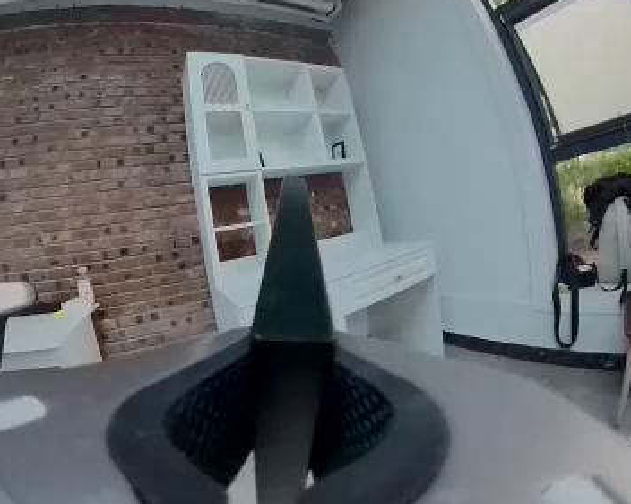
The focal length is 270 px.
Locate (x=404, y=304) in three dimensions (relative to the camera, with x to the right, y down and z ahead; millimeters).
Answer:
(495, 299, 1528)

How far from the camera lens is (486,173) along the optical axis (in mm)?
1254

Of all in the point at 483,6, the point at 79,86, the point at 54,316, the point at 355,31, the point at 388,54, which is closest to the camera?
the point at 54,316

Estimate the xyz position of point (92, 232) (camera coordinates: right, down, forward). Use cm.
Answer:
(-108.1, -4.6, 106.8)

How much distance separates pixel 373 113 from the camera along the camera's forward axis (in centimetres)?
171.5

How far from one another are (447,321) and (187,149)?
73.54 inches

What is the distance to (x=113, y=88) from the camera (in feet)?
3.391

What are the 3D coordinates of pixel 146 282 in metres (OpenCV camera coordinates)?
(-0.841, 0.185, 1.225)

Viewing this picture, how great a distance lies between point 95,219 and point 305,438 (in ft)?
4.789

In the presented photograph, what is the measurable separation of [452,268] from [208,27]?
2.174 metres

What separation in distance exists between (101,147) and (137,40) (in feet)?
2.352

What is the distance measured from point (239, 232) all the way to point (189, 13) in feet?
4.915

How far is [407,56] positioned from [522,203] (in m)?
1.081

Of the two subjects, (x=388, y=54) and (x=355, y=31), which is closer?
(x=388, y=54)

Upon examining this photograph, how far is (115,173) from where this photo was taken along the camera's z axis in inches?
43.37

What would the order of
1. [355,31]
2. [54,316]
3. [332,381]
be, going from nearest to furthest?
[332,381] → [54,316] → [355,31]

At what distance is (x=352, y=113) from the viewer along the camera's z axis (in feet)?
4.950

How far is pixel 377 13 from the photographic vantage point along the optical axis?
4.580ft

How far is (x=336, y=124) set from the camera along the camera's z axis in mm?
1634

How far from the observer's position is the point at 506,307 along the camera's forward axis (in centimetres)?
134.8

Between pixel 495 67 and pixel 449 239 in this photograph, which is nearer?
pixel 495 67

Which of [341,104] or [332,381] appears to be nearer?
[332,381]

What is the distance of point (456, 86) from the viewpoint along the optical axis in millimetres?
1213
